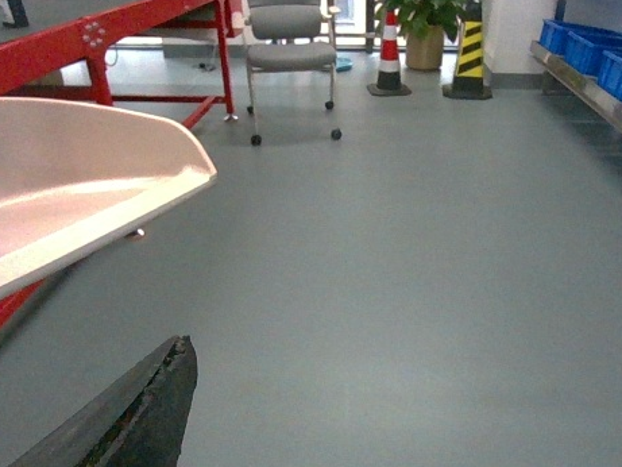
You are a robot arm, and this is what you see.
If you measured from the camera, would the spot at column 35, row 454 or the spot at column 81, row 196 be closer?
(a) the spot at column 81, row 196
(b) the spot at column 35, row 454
b
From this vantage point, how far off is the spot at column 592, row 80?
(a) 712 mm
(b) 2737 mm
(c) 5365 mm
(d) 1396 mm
b
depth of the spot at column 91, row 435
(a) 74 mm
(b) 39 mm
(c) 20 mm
a
